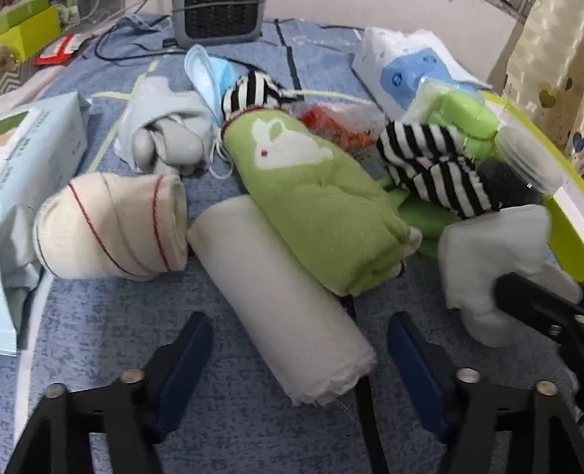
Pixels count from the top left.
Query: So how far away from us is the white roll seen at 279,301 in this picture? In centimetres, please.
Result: 10.9 centimetres
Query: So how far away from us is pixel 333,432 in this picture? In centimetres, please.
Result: 10.0 centimetres
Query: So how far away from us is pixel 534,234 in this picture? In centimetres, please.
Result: 10.2 centimetres
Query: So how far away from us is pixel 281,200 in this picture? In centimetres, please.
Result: 12.2 centimetres
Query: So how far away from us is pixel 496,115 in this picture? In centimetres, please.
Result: 19.0 centimetres
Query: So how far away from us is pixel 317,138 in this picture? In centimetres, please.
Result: 14.9 centimetres
